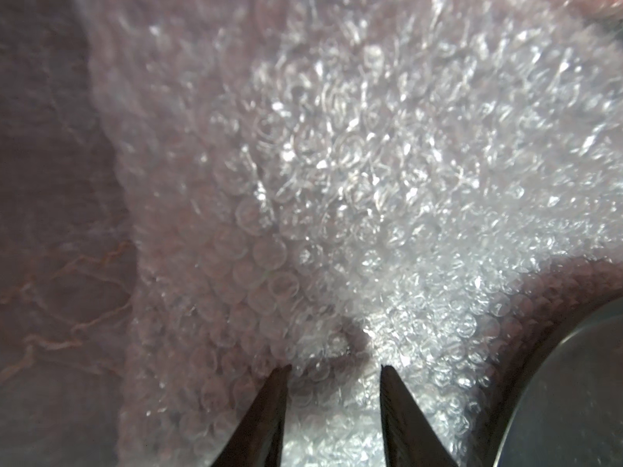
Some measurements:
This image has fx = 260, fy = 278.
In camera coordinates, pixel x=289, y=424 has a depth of 10.1 cm.
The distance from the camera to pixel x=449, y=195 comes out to 10.3 cm.
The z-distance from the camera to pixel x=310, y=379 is 10.1 cm.
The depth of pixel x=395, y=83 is 9.5 cm.
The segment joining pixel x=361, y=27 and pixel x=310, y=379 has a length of 12.3 cm.
